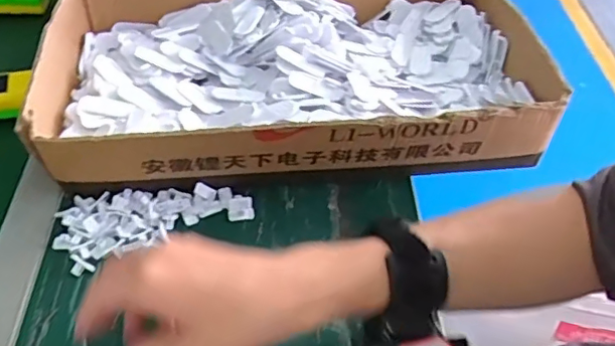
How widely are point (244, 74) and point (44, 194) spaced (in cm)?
20.9

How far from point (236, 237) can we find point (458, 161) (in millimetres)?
197

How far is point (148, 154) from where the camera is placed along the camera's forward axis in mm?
420

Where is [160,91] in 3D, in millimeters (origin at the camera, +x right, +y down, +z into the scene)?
(-132, -73, 492)

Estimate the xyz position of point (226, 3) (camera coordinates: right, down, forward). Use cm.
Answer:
(-8.1, -17.1, 55.5)

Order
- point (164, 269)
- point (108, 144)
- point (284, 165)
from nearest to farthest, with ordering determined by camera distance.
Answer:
point (164, 269) < point (108, 144) < point (284, 165)

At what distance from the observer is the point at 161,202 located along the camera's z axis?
453 millimetres

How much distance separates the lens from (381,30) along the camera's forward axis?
1.957 ft

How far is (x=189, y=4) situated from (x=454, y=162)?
308mm

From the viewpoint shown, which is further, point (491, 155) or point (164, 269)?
point (491, 155)

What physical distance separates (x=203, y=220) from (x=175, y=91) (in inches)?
4.86

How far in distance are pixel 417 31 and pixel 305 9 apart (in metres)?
0.12

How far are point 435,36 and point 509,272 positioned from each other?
29.5 centimetres

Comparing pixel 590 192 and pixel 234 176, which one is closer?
pixel 590 192

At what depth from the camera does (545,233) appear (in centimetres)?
36.3

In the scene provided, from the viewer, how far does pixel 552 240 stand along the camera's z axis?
1.197 feet

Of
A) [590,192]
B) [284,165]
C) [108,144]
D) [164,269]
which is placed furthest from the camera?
[284,165]

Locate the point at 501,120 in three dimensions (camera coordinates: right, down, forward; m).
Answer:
(0.149, -0.041, 0.445)

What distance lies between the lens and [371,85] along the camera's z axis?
49.5 cm

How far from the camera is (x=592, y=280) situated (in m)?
0.38

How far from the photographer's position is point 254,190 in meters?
0.47

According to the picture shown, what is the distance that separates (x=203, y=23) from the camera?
0.55m

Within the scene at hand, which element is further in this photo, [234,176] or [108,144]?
[234,176]
